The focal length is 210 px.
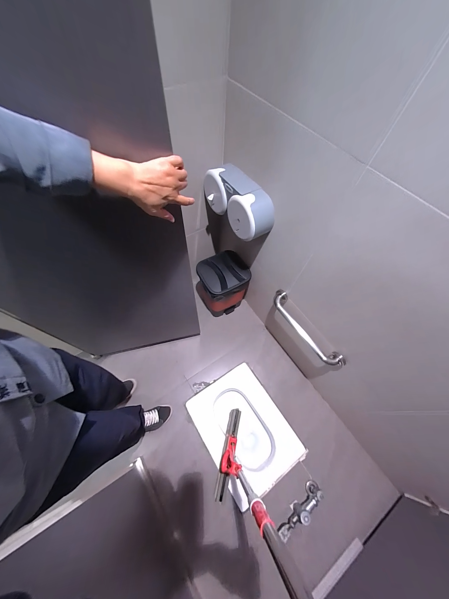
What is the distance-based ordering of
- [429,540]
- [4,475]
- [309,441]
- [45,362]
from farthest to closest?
[309,441]
[429,540]
[45,362]
[4,475]

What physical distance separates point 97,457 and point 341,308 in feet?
3.196

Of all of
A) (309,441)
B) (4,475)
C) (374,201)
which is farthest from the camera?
(309,441)

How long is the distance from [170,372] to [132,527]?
0.627 metres

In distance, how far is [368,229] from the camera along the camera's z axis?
67.5 cm

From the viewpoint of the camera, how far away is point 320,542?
0.941 m

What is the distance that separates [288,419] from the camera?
45.63 inches

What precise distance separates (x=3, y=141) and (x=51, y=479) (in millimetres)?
547

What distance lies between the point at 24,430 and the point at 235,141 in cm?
95.3

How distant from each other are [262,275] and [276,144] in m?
0.540

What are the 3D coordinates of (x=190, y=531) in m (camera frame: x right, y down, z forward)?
(-0.153, 1.033, 0.938)

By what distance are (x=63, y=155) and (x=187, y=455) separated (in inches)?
49.20

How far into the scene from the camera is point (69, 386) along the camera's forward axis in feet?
1.635

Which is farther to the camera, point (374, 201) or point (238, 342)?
point (238, 342)

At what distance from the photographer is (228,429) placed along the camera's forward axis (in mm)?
1072

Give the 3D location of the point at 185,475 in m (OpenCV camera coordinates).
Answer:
(-0.190, 0.856, 1.026)

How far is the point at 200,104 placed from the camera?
724 millimetres

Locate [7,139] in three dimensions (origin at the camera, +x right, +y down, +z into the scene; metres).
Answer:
(-0.273, -0.201, 0.264)

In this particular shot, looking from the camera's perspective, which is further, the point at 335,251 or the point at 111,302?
the point at 111,302

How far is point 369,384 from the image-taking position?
36.11 inches

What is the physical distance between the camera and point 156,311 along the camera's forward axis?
101.6cm

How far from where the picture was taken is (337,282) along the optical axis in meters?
0.859

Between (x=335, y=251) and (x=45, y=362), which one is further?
(x=335, y=251)
